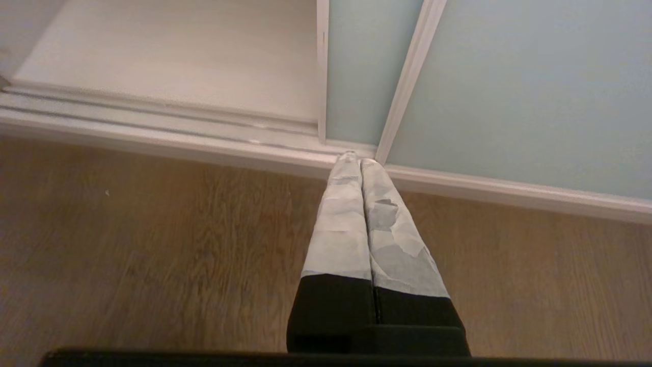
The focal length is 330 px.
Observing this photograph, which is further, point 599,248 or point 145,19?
point 145,19

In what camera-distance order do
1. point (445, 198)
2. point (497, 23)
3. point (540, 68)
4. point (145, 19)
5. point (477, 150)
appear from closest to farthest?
1. point (497, 23)
2. point (540, 68)
3. point (477, 150)
4. point (445, 198)
5. point (145, 19)

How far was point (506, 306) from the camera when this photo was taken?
655mm

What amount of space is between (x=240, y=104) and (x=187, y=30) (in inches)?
10.45

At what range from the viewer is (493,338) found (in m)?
0.631

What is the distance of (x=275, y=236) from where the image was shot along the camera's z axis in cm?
69.1

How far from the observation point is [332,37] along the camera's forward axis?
1.469 ft

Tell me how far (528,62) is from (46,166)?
94.9 cm

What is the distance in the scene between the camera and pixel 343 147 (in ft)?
2.260

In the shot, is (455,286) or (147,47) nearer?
(455,286)

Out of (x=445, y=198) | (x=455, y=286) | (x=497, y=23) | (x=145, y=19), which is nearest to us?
(x=497, y=23)

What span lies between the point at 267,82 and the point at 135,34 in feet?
1.176

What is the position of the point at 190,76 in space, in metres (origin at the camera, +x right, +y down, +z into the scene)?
(-0.314, -0.247, 0.750)

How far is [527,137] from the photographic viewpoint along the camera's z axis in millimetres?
534

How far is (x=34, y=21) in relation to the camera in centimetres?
76.1

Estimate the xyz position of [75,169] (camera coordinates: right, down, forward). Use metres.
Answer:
(-0.568, -0.033, 0.732)

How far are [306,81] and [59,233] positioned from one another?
24.31 inches

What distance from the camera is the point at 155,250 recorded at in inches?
26.34

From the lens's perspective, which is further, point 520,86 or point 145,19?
point 145,19

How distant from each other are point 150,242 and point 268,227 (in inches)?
9.61

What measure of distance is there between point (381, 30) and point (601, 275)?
698mm

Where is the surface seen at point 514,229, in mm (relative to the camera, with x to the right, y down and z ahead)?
(412, 100, 719)

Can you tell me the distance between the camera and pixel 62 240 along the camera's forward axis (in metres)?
0.670
